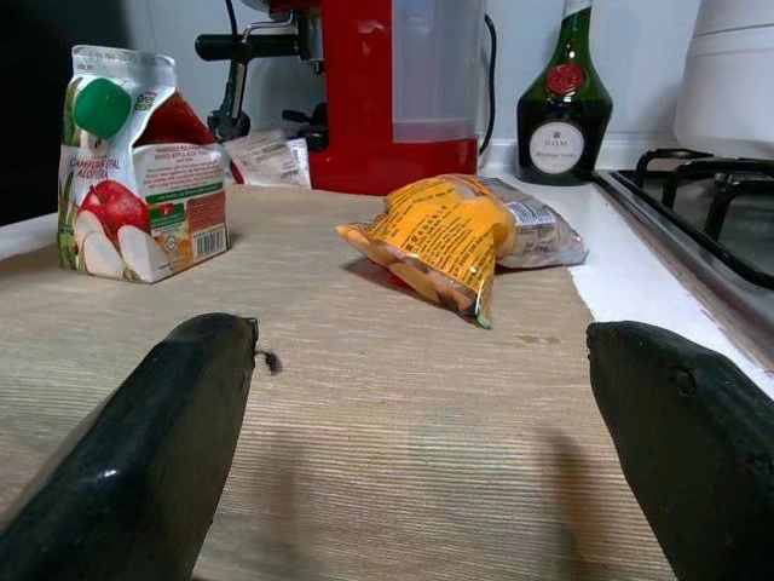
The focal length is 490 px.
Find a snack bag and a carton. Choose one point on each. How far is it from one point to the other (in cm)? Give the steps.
Snack bag: at (449, 236), depth ≈ 22.9 cm
Carton: at (136, 168), depth ≈ 23.9 cm
Gap across the image ≈ 15.4 cm
Depth gap = 23.9 - 22.9 = 1.0 cm
Straight-line distance = √(gap across the image² + depth gap²) = √(15.4² + 1.0²) = 15.4 cm
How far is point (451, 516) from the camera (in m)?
0.14
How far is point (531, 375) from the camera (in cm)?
16.9
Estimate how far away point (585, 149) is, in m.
0.52
